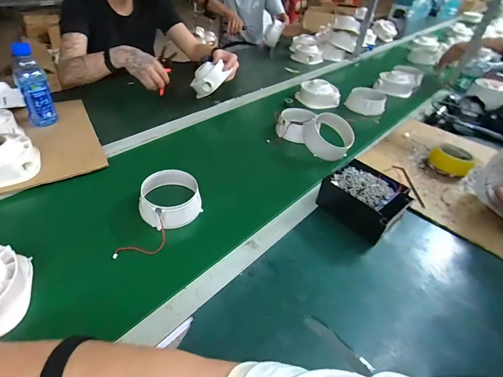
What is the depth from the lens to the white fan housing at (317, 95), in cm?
103.3
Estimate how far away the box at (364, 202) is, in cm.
59.2
